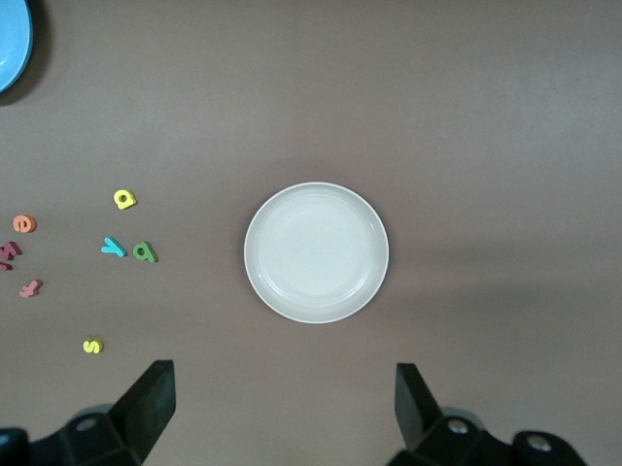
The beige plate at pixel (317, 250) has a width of 20.0 centimeters.
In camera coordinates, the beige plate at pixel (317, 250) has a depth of 53.5 centimeters.
